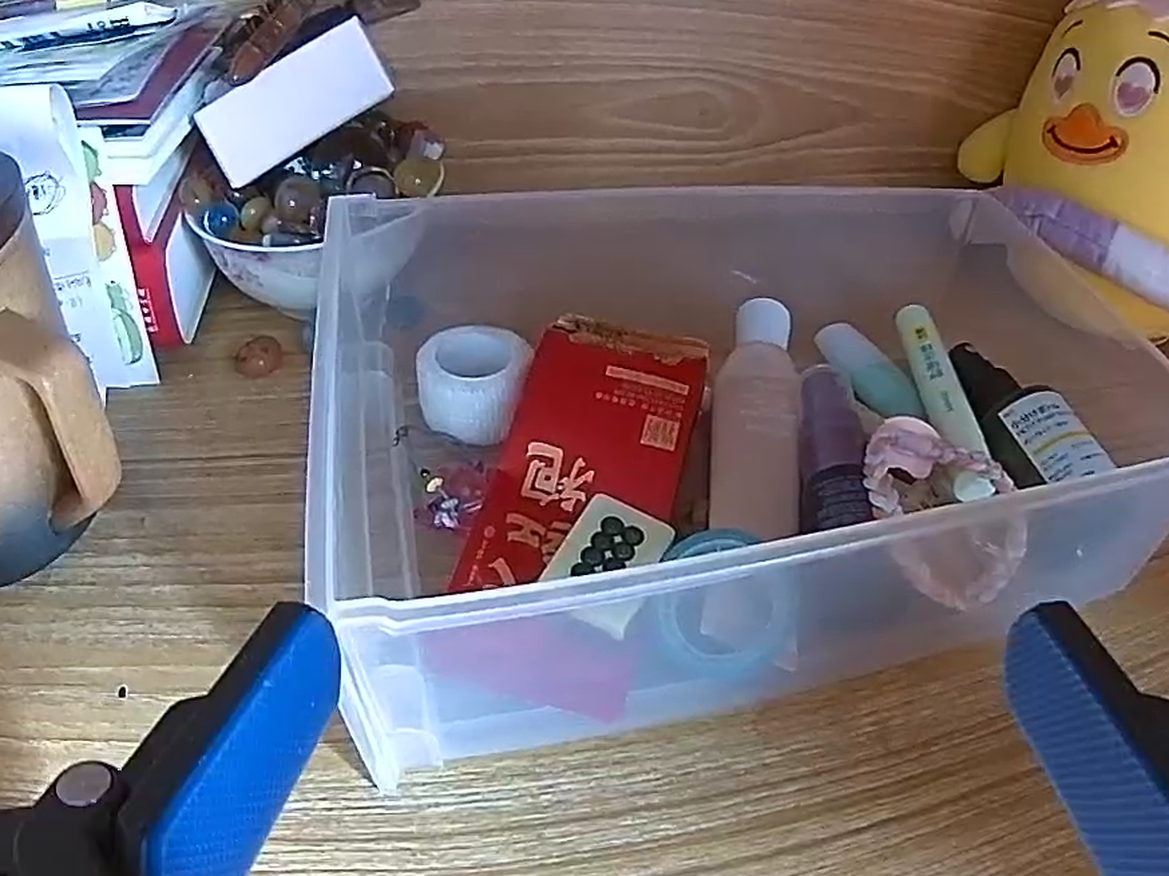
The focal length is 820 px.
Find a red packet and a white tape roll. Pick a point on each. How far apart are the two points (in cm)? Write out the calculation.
Red packet: pixel (589, 439), depth ≈ 24.6 cm
White tape roll: pixel (471, 379), depth ≈ 25.7 cm
Difference across the image ≈ 4.3 cm
Depth difference = 25.7 - 24.6 = 1.1 cm
Distance = √(difference across the image² + depth difference²) = √(4.3² + 1.1²) = 4.4 cm
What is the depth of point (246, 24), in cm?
27.7
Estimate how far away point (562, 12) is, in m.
0.343
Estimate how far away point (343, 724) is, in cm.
19.0
